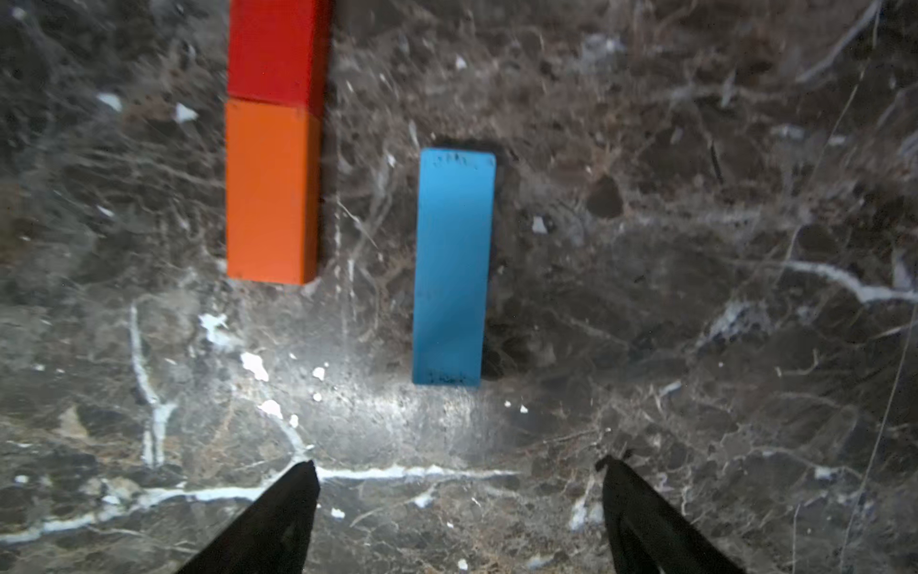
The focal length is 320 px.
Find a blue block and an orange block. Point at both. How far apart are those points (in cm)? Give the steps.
Blue block: at (457, 174), depth ≈ 12.1 cm
Orange block: at (272, 134), depth ≈ 11.7 cm
Difference across the image ≈ 6.9 cm
Depth difference = 12.1 - 11.7 = 0.4 cm
Distance = √(difference across the image² + depth difference²) = √(6.9² + 0.4²) = 6.9 cm
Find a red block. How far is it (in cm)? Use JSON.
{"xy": [278, 30], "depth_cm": 11.3}
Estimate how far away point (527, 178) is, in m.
0.136
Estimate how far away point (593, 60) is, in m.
0.130
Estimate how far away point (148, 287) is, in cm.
13.7
